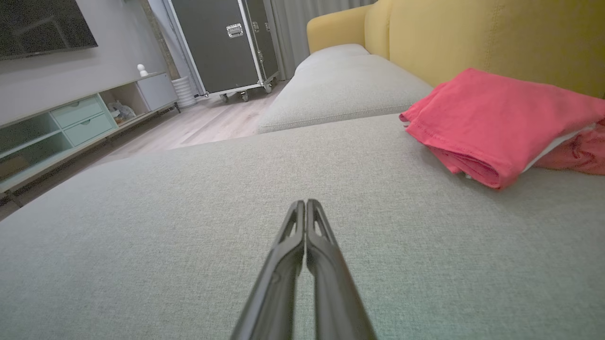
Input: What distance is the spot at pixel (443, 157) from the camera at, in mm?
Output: Close to 245 mm.
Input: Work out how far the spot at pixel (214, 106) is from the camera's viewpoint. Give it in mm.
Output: It's about 2794 mm away.
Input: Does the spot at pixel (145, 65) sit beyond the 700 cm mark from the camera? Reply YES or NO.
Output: NO.
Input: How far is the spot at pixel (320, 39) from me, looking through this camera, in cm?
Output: Close to 246.4 cm.
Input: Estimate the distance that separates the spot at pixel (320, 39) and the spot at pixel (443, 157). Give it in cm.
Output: It comes to 271.6 cm.
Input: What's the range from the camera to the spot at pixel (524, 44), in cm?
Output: The camera is 44.6 cm from the spot at pixel (524, 44).
